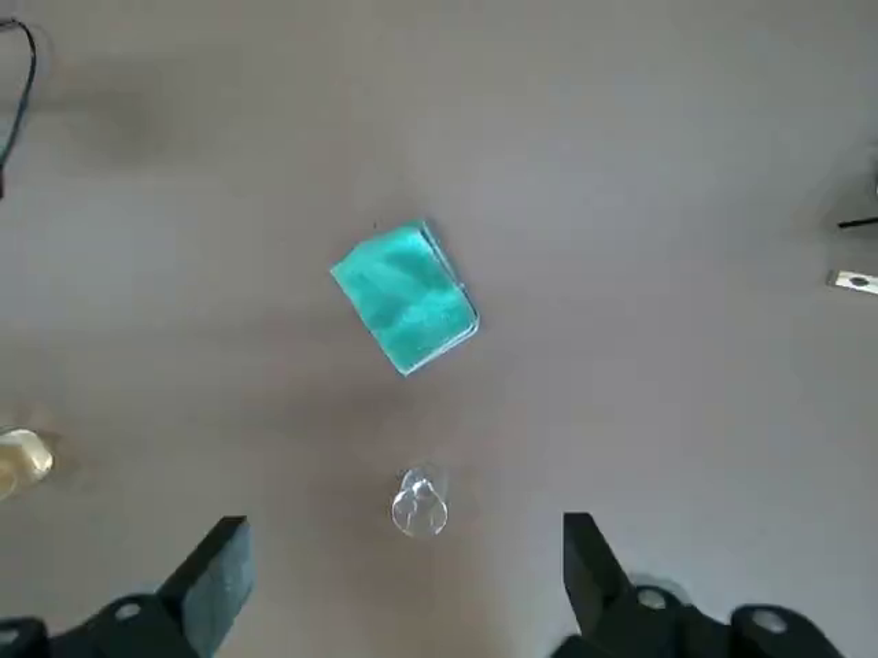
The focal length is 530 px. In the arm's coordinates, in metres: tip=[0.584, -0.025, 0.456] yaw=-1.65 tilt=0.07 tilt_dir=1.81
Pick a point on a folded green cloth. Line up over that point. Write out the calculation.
Folded green cloth: pixel (408, 298)
Going straight down, the gripper lands at: (462, 325)
Gap right in the picture ≈ -0.059 m
Gap up in the picture ≈ 0.031 m
Picture right, in the arm's axes = (cos(yaw), sin(yaw)) = (cos(-1.65), sin(-1.65)) = (-0.079, -0.997)
Picture up, in the arm's axes = (-sin(yaw), cos(yaw)) = (0.997, -0.079)
Move = gap right * picture right + gap up * picture up = -0.059 * (-0.079, -0.997) + 0.031 * (0.997, -0.079) = (0.036, 0.056) m
New position = tip + move = (0.584, -0.025) + (0.036, 0.056) = (0.620, 0.031) m
Length of the move = sqrt(0.036^2 + 0.056^2) = 0.067 m
Lined up before moving (within 0.02 m)? 0.067 >= 0.02, so no
